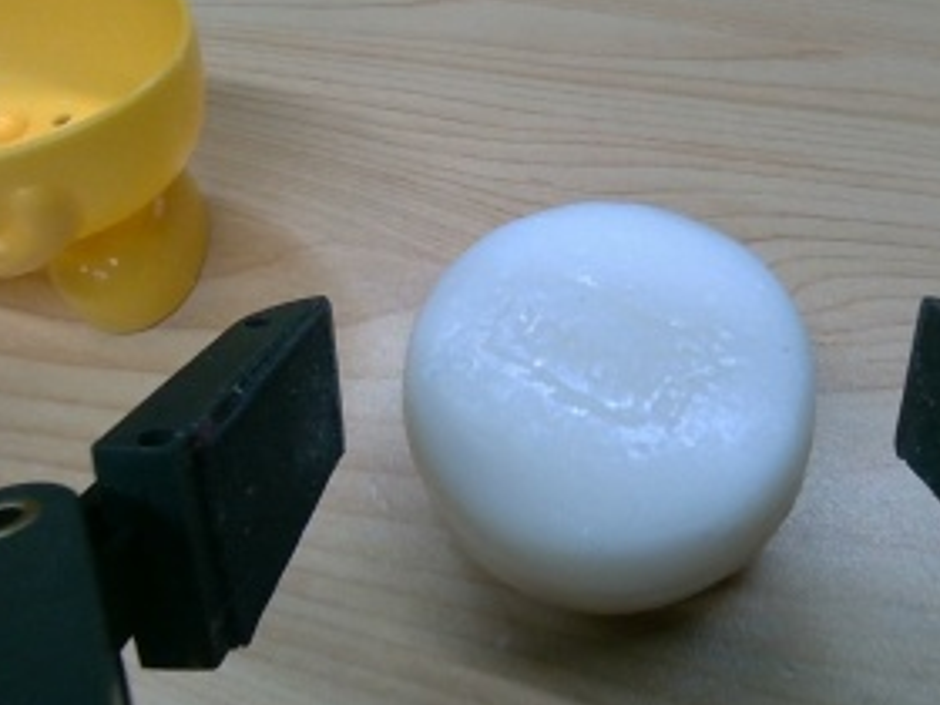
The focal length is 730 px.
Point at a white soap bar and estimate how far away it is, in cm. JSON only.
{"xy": [605, 381], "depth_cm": 10.7}
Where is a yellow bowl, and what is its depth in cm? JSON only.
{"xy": [28, 75], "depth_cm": 16.4}
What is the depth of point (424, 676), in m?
0.121
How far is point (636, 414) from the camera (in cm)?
10.4
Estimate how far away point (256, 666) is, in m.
0.123
